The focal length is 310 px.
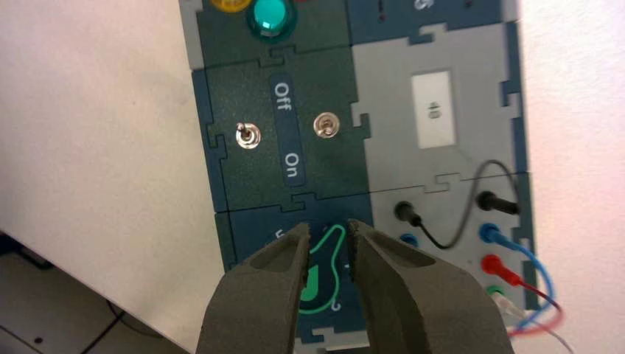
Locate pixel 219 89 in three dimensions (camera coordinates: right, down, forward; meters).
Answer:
(-0.062, -0.058, 0.211)

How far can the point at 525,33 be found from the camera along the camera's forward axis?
28.2 centimetres

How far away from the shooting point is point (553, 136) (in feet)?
0.952

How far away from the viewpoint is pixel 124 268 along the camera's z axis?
0.318m

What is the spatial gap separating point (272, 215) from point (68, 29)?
276mm

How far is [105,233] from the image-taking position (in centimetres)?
31.5

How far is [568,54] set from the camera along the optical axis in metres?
0.282

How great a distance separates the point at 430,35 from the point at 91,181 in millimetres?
330

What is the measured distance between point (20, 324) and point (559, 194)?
667 mm

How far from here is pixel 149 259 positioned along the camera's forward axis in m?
0.316

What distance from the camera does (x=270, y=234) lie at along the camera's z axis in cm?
21.9

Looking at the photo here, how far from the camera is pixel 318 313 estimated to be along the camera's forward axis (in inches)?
8.79

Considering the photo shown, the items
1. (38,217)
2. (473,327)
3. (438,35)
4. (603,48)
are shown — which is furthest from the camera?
(38,217)

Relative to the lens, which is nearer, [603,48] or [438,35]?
[438,35]

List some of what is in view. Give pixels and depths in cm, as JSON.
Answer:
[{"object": "display", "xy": [434, 110], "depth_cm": 20.8}]

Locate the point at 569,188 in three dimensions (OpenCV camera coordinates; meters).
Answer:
(0.245, 0.012, 0.294)

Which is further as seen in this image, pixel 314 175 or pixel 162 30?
pixel 162 30

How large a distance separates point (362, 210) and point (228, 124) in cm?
10.9
